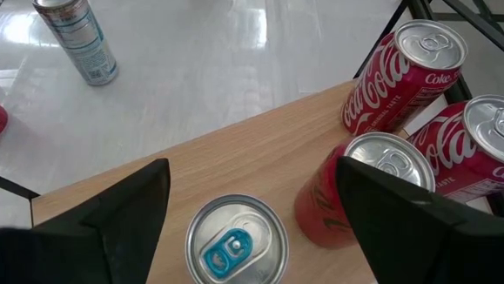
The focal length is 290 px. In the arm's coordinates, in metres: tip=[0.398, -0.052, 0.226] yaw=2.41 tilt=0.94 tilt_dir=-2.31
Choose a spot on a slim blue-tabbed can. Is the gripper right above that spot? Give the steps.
Slim blue-tabbed can: at (236, 240)
Where the gripper would land: (245, 210)
Gap right in the image ≈ -0.005 m
Gap up in the image ≈ -0.014 m
Image right, in the arm's axes = (cos(yaw), sin(yaw)) = (cos(2.41), sin(2.41)) = (-0.744, 0.668)
Image up, in the arm's axes = (-sin(yaw), cos(yaw)) = (-0.668, -0.744)
Move = gap right · image right + gap up · image up = -0.005 · (-0.744, 0.668) + (-0.014) · (-0.668, -0.744) = (0.013, 0.007) m
Target = tip + move = (0.398, -0.052) + (0.013, 0.007) = (0.411, -0.045) m
Length of the move = √(0.013² + 0.007²) = 0.015 m
Lined up (within 0.02 m)? 0.015 < 0.02, so yes
